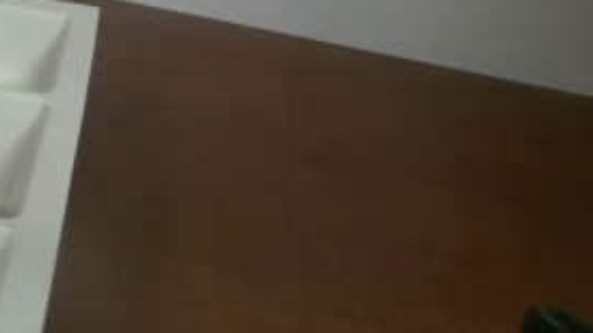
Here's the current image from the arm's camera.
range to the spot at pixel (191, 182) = 406 mm.
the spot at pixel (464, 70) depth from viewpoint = 660 mm.
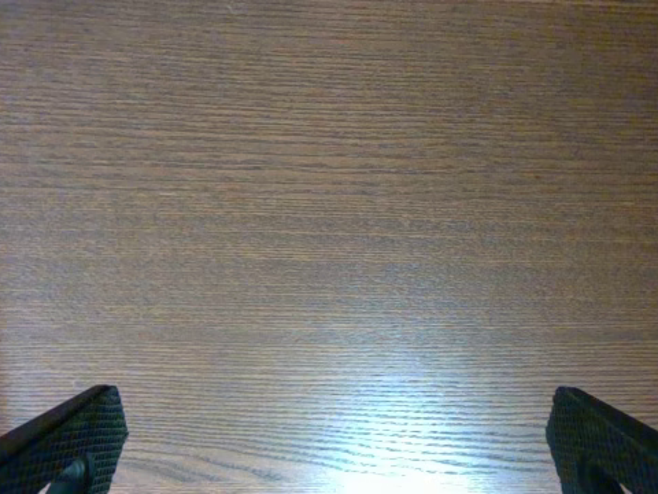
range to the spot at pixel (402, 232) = 249 mm.
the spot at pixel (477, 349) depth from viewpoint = 261 mm.
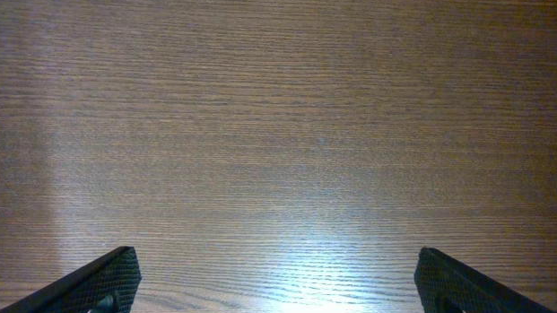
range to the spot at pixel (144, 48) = 228 mm.
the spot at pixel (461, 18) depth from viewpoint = 243 mm.
